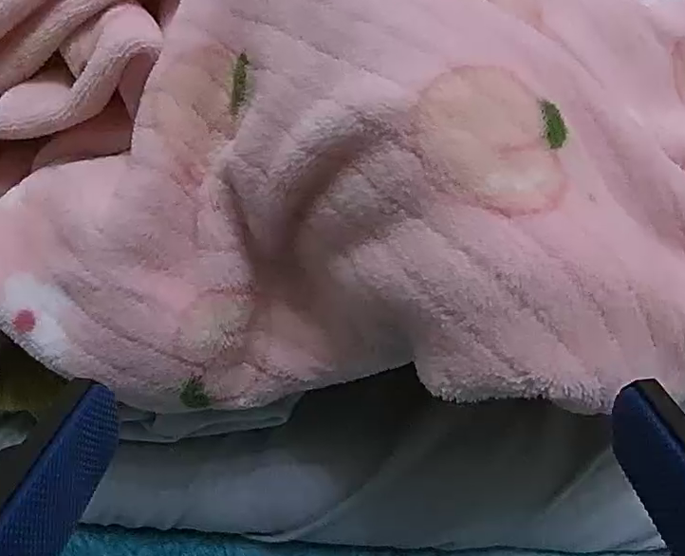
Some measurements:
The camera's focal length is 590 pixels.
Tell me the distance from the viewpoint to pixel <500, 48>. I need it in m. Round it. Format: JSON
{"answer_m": 0.15}
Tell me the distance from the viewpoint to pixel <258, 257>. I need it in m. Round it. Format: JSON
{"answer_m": 0.18}
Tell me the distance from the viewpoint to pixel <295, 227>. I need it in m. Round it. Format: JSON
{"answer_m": 0.17}
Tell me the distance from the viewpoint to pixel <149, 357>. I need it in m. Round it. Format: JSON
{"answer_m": 0.18}
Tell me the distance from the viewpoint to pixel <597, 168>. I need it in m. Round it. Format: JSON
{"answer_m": 0.15}
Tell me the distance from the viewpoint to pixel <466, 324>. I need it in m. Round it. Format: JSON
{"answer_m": 0.14}
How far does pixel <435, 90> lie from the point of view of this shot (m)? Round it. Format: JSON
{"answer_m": 0.14}
